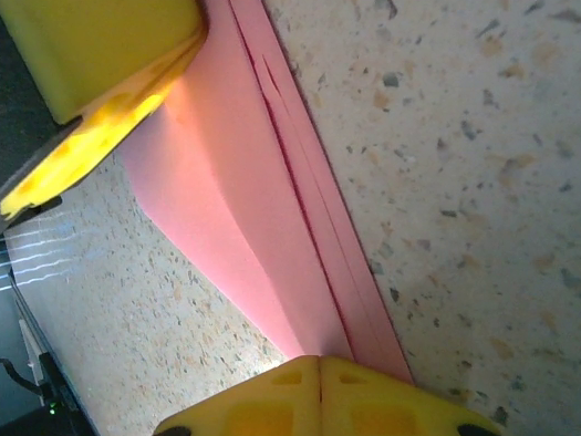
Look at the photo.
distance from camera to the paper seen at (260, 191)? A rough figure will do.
About 10 cm.
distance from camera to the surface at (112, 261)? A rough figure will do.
About 21 cm.
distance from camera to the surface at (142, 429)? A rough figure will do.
About 24 cm.
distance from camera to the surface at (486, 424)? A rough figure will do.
About 6 cm.
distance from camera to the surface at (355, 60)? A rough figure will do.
About 7 cm.
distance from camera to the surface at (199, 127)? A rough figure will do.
About 11 cm.
